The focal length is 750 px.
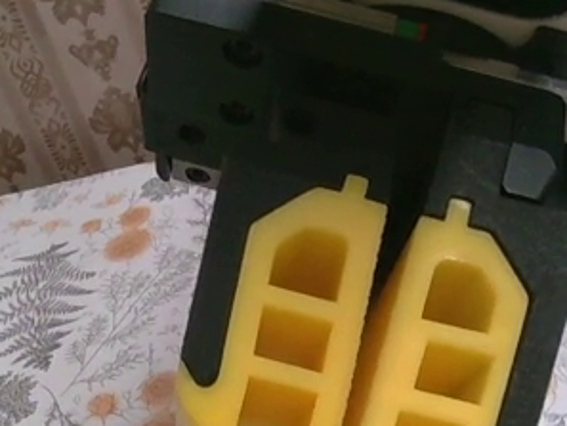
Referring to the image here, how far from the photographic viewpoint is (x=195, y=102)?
137 mm

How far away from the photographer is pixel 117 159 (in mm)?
782

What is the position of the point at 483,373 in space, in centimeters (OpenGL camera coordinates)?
(3.1, -2.5, -11.3)

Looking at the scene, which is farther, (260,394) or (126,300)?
(126,300)

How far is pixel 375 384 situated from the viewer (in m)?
0.111

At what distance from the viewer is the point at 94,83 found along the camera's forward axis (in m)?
0.735

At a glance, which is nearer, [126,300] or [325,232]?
[325,232]

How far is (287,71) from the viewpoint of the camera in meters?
0.128

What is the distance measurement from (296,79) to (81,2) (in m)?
0.618

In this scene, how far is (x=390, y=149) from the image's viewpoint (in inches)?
4.86

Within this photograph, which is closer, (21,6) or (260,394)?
(260,394)

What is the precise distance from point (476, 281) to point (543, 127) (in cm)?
2.9

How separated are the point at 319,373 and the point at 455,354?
2.1cm

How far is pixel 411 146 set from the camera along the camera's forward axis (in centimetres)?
13.2

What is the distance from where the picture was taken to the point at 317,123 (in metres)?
0.125

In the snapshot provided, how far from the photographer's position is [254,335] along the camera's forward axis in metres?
0.111

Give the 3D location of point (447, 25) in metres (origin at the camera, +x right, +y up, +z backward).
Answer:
(0.027, 0.031, -0.128)

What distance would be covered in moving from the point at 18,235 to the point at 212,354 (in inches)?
23.41

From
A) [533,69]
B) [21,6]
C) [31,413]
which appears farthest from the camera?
[21,6]

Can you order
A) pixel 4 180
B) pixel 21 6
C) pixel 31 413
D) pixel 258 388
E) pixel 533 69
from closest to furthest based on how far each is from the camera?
pixel 258 388 → pixel 533 69 → pixel 31 413 → pixel 21 6 → pixel 4 180

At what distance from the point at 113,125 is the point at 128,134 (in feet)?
0.059

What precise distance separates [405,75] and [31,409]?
41.8 cm

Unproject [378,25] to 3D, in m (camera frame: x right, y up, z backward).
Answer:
(0.016, 0.031, -0.129)
